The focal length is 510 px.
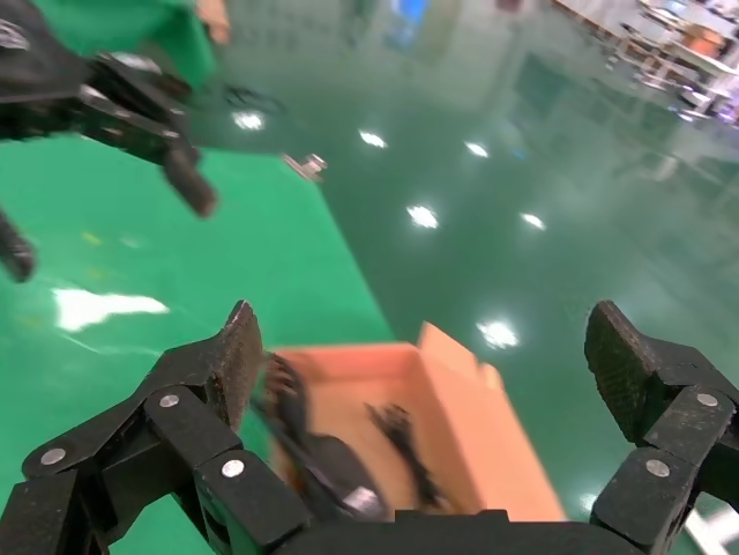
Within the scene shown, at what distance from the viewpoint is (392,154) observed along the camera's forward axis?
260.1cm

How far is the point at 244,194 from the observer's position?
2.742ft

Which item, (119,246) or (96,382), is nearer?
(96,382)

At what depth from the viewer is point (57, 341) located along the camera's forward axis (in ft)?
1.74

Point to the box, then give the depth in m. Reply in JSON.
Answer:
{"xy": [475, 427], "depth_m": 0.592}

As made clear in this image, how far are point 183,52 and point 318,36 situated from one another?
1.95m

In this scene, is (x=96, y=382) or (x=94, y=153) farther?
(x=94, y=153)

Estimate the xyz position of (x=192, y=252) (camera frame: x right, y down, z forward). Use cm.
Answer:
(-24.0, -3.3, 69.4)

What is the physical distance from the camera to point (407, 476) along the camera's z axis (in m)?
0.54

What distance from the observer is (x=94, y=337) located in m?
0.55

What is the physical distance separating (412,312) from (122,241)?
3.997 feet

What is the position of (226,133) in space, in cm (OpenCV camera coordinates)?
(-64.2, -64.9, 230.5)

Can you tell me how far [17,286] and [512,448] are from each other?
613 millimetres

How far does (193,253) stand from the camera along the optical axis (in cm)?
69.3

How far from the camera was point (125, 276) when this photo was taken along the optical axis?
624mm

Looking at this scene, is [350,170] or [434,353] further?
[350,170]

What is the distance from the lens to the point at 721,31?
17.623ft

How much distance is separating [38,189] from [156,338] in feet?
0.99
